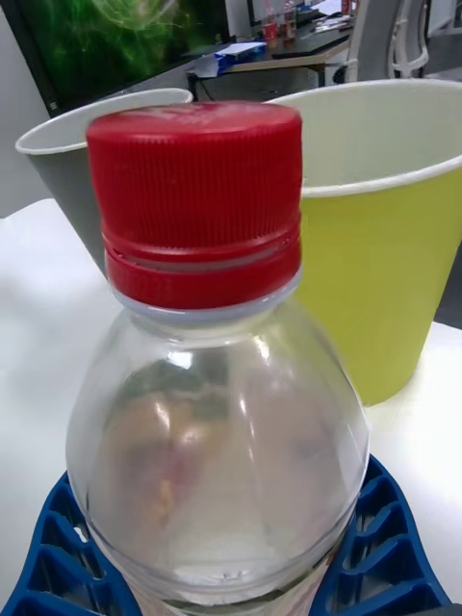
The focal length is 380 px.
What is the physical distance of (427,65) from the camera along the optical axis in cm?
394.6

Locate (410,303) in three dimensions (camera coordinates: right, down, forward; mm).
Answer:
(126, -5, 259)

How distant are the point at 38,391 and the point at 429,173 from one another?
452 millimetres

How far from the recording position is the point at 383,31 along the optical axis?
6.022ft

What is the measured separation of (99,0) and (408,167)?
1572mm

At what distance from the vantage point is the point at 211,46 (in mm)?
1911

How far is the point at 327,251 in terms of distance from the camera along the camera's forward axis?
22.1cm

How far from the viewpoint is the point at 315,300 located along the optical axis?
0.256m

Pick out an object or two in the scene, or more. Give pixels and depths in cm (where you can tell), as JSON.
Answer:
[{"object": "bottle", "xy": [217, 414]}, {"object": "green bin", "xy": [395, 260], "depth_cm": 22.4}]

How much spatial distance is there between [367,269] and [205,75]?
6.836 feet

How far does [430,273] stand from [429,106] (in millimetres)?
137

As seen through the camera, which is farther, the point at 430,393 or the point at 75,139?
the point at 75,139

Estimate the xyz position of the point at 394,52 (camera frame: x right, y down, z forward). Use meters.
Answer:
(0.967, -1.498, 2.162)

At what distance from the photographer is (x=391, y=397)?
1.151 ft

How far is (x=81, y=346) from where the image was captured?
0.495m

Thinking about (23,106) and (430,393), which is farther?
(23,106)

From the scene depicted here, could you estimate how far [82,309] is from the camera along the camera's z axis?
558mm

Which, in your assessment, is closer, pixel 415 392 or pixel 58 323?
pixel 415 392
